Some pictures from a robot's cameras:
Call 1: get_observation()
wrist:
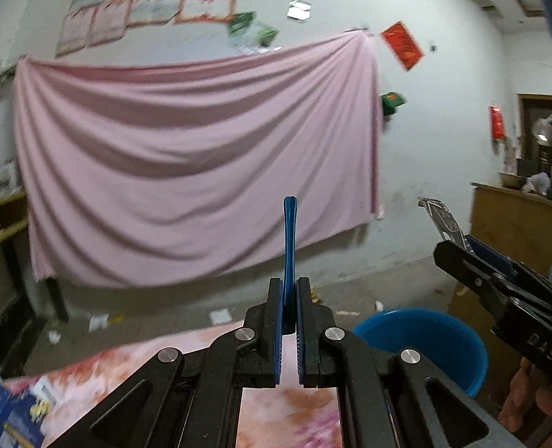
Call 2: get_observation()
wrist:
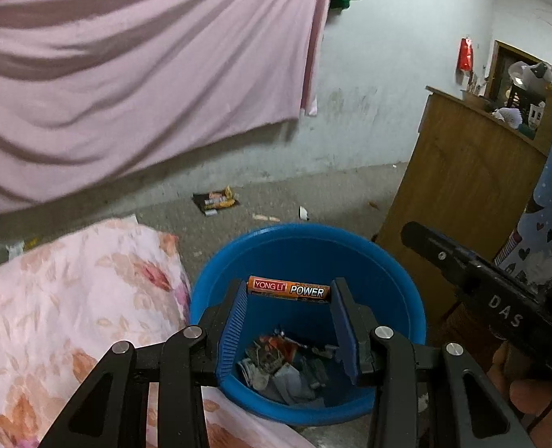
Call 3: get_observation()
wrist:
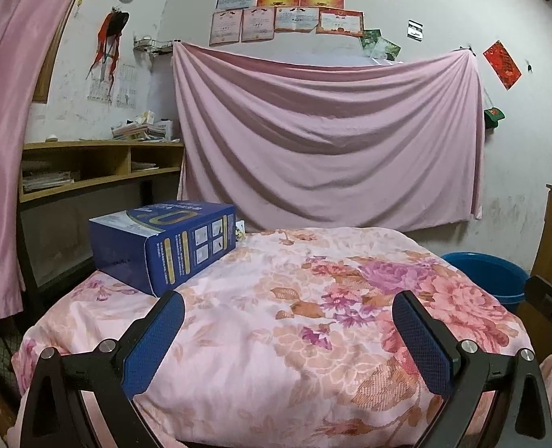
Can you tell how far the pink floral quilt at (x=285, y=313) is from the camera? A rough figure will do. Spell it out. Nine inches
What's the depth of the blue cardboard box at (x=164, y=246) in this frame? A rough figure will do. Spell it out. Ten inches
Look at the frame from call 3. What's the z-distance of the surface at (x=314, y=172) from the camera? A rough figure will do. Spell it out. Fifty inches
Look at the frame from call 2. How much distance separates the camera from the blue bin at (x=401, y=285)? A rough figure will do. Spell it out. Eleven inches
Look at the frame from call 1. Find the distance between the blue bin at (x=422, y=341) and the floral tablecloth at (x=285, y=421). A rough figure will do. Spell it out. Fifteen inches
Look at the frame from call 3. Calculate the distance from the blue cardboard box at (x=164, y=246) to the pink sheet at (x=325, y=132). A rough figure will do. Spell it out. Forty-five inches
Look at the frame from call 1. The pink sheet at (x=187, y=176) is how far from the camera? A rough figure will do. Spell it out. Thirty-nine inches
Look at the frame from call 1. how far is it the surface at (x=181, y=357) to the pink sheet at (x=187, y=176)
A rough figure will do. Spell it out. Thirty-nine inches
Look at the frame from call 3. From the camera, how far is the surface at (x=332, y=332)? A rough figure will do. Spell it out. Eight inches
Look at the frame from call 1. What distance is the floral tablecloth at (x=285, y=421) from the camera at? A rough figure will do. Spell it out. Eight inches
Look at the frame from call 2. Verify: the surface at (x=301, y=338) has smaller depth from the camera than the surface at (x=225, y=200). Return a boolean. True
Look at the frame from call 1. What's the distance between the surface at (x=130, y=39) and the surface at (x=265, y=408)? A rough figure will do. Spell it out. Fifty-three inches
